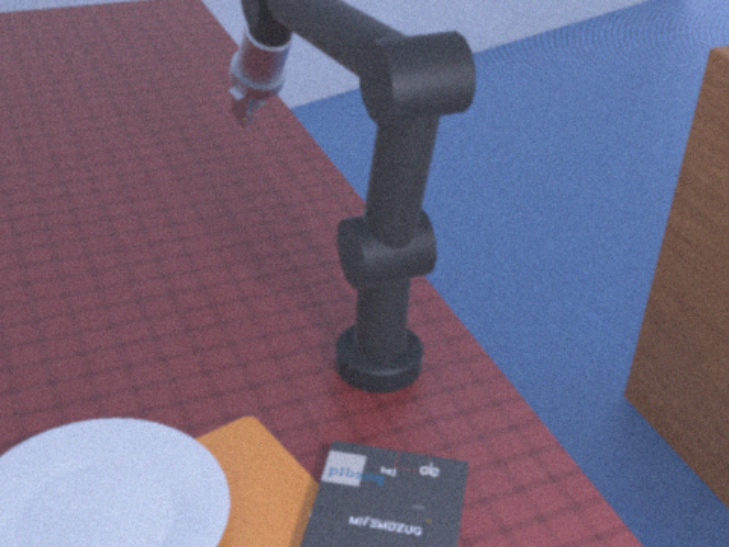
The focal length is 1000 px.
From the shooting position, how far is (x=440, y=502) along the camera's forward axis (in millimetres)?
1006

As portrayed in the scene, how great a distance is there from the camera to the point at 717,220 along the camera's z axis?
2.060m

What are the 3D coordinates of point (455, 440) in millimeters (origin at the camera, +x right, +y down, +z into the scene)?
(102, 186, 1108)

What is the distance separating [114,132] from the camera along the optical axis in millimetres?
1692

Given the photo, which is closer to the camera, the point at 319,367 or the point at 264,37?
the point at 319,367

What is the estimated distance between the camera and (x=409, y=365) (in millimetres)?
1160

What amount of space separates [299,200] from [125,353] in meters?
0.427

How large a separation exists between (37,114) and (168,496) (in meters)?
0.951

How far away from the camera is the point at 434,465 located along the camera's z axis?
104.8cm

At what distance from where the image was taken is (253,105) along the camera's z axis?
4.873 ft

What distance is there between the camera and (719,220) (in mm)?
2056

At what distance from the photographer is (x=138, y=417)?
1119 millimetres

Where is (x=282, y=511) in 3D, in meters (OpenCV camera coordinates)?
(-0.083, 0.242, 1.011)

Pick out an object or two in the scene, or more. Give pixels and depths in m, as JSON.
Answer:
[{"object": "book", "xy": [381, 543], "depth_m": 0.960}, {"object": "plate", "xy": [88, 514], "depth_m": 0.994}]

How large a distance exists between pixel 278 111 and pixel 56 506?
37.77 inches

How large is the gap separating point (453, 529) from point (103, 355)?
487mm
